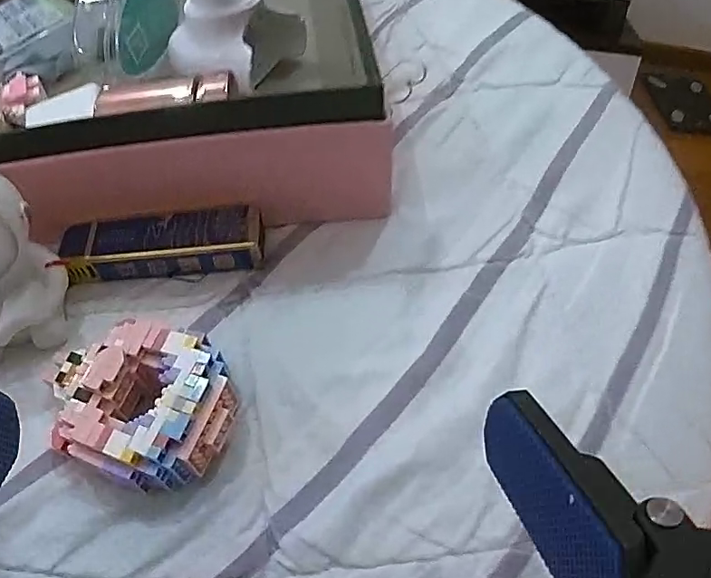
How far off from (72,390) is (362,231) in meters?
0.12

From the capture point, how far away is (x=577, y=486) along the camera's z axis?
8.2 centimetres

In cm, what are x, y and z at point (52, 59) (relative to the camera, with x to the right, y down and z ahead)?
(-16.2, -12.5, 25.3)

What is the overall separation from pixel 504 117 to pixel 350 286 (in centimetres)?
11.5

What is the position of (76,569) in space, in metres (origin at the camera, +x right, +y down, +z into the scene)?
(-0.076, 0.085, 0.134)

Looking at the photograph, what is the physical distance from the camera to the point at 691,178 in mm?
1205

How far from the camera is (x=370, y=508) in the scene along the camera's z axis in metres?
0.15

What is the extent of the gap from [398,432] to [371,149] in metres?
0.09

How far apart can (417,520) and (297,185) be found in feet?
0.39

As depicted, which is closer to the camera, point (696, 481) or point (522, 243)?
point (696, 481)

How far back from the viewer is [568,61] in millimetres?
272

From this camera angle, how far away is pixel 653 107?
4.418 ft

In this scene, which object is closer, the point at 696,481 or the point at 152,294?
the point at 696,481

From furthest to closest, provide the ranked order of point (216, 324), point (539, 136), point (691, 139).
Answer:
point (691, 139), point (539, 136), point (216, 324)

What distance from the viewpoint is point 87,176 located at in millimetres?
178

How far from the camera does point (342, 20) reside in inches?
10.20

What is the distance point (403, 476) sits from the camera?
0.507 feet

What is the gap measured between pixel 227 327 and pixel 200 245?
31 mm

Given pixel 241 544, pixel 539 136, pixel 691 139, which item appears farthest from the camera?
pixel 691 139

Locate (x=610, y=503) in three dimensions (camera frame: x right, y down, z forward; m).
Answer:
(0.042, 0.034, 0.078)

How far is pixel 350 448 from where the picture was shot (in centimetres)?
16.0

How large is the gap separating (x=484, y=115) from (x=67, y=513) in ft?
0.75

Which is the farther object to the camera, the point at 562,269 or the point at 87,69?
the point at 87,69
